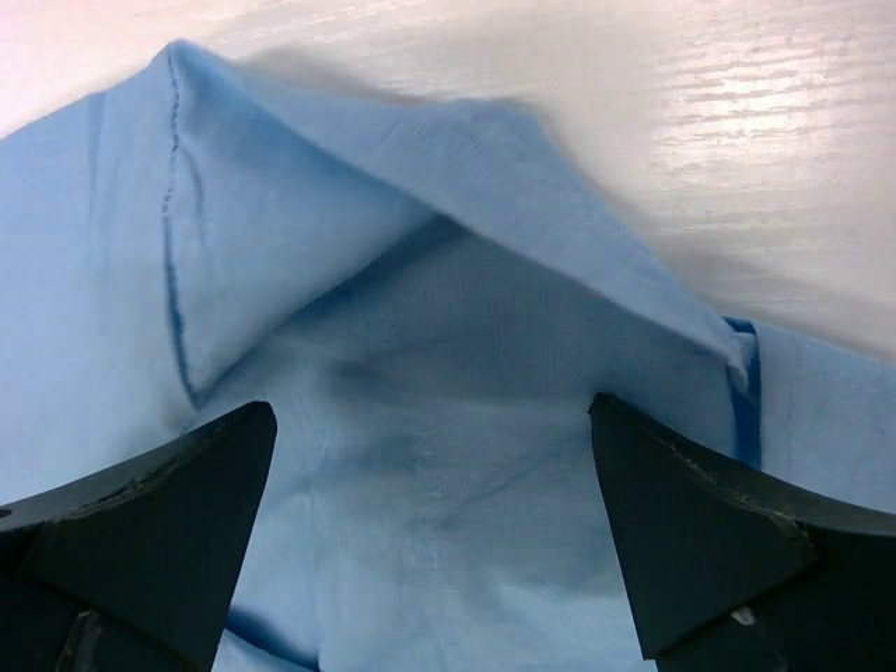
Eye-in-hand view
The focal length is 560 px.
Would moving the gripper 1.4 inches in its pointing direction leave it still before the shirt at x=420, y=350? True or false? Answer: False
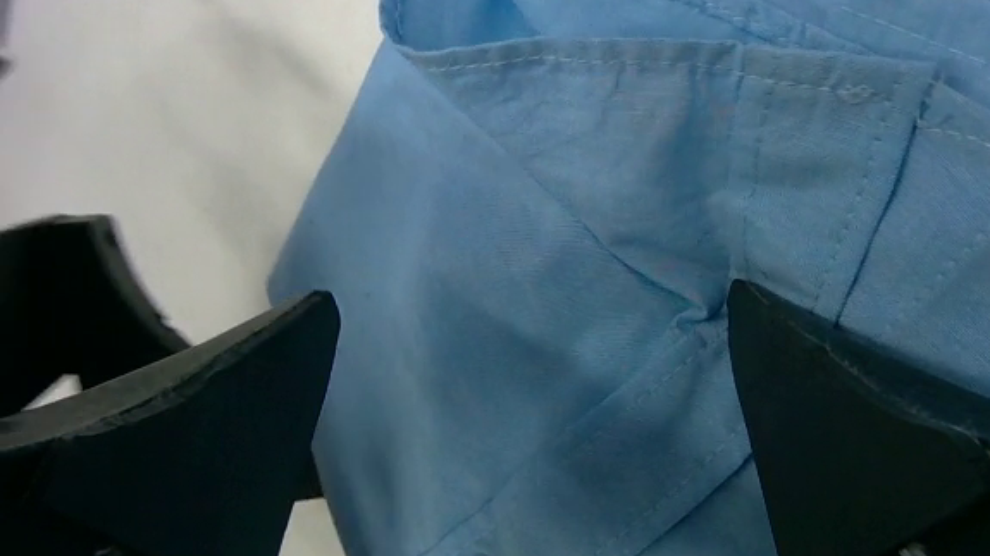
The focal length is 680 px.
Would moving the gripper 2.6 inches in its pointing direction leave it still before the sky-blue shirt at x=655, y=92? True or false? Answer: False
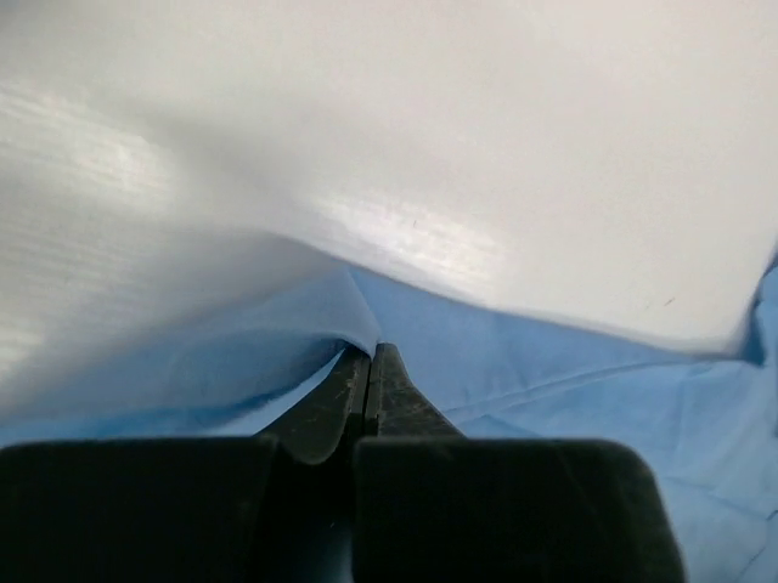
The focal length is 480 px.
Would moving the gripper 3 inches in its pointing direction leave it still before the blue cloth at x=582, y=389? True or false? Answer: False
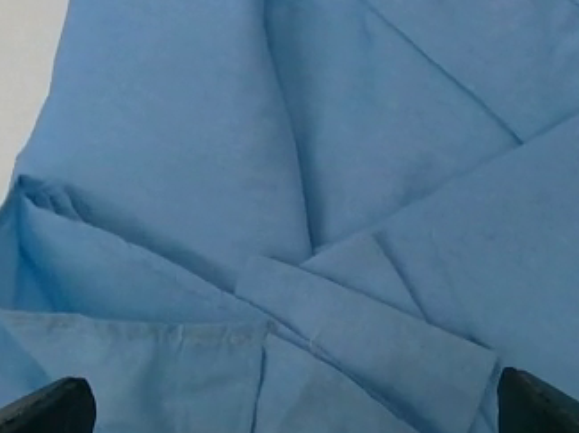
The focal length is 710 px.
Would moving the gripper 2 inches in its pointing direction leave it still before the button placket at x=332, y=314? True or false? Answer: True
